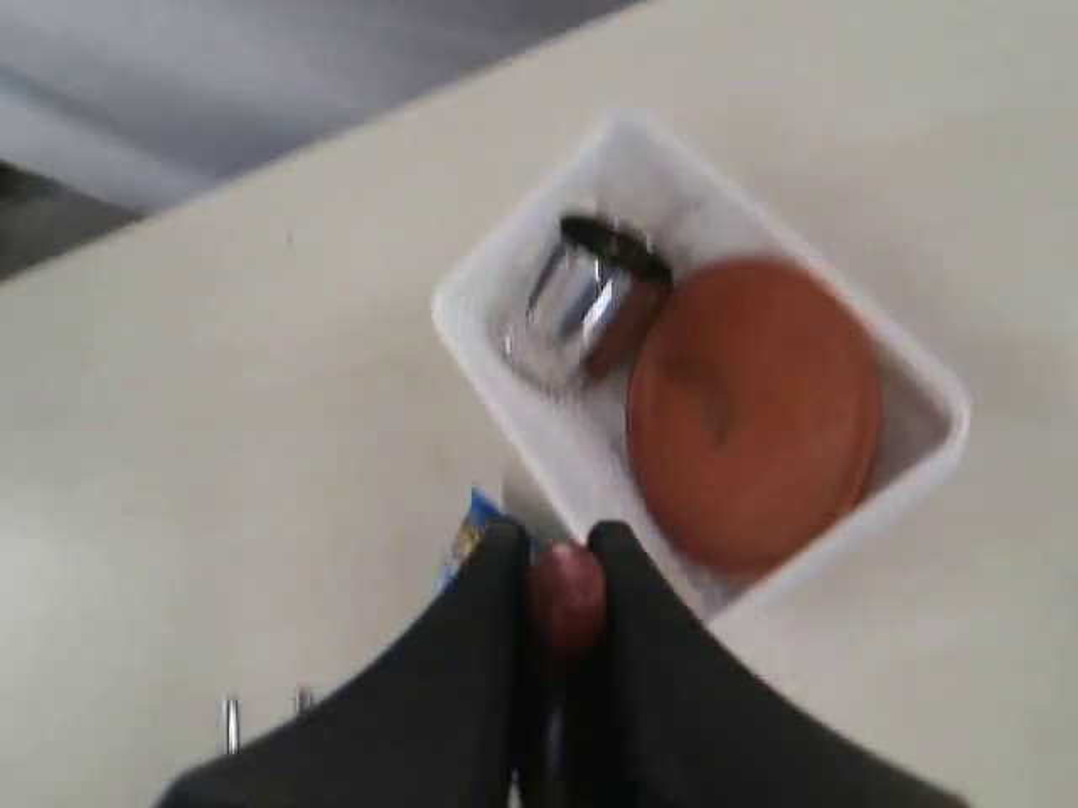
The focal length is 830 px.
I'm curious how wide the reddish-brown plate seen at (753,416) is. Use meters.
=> 0.127 meters
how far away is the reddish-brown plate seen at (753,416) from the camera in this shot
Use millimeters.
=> 360 millimeters
